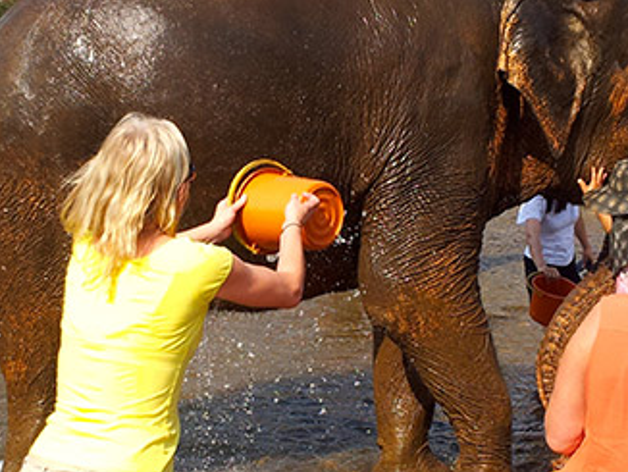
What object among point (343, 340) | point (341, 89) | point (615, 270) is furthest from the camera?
point (343, 340)

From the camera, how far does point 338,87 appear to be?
4552 millimetres

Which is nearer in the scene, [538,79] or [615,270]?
[615,270]

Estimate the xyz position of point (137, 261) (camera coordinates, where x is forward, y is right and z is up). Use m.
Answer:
(2.46, -0.42, -0.06)

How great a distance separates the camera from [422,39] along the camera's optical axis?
4.68 m

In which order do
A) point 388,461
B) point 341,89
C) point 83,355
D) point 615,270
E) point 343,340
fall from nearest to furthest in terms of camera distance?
point 83,355
point 615,270
point 341,89
point 388,461
point 343,340

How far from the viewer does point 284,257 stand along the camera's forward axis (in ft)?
9.29

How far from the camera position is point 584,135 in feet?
17.3

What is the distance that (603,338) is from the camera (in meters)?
2.48

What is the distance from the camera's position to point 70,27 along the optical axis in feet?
14.0

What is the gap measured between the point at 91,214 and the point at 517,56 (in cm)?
288

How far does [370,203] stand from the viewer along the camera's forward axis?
15.6 feet

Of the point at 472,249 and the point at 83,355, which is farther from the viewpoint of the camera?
the point at 472,249

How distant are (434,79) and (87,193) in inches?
99.3

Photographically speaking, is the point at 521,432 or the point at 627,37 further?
the point at 521,432

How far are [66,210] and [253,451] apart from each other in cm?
379

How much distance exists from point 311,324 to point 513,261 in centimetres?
393

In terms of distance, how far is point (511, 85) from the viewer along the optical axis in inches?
196

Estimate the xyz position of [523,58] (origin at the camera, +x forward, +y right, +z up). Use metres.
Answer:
(4.85, 0.95, 0.81)

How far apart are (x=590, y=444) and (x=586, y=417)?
0.22 feet

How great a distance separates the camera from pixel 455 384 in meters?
4.86

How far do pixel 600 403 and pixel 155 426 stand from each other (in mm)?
1076

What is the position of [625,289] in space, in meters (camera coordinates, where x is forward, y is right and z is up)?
(3.68, 1.09, -0.19)
